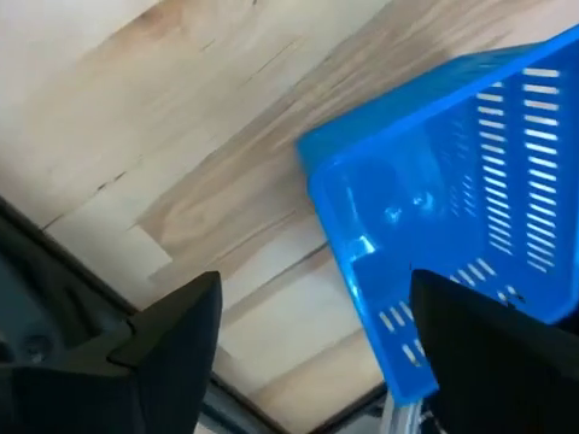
<question>What's the distance between point (240, 97) and point (113, 297) in mm? A rough figure will do.</question>
<answer>115 millimeters</answer>
<question>Find the depth of point (39, 18). (in mm) A rough figure will do.</question>
<answer>130 millimeters</answer>
<question>What depth does the camera see point (240, 97) at in mm? A rough figure will do.</question>
<answer>165 millimeters</answer>
